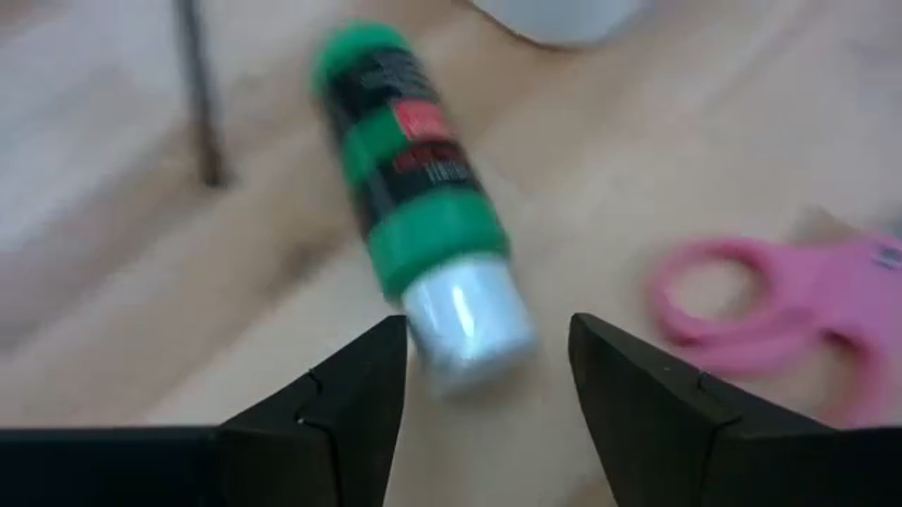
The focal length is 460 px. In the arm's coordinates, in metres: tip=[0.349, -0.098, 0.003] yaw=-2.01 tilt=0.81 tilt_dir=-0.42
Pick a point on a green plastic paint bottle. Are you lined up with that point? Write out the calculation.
Green plastic paint bottle: at (409, 190)
Going straight down, the gripper lands at: (496, 337)
Offset right in the image ≈ -0.019 m
Offset up in the image ≈ 0.027 m
Image right, in the arm's axes = (cos(yaw), sin(yaw)) = (cos(-2.01), sin(-2.01)) = (-0.425, -0.905)
Image up, in the arm's axes = (-sin(yaw), cos(yaw)) = (0.905, -0.425)
Move = offset right × image right + offset up × image up = -0.019 × (-0.425, -0.905) + 0.027 × (0.905, -0.425) = (0.033, 0.006) m
Target = tip + move = (0.349, -0.098) + (0.033, 0.006) = (0.382, -0.092) m
Length of the move = √(0.033² + 0.006²) = 0.034 m
Lined up (within 0.02 m)? 0.034 ≥ 0.02, so no
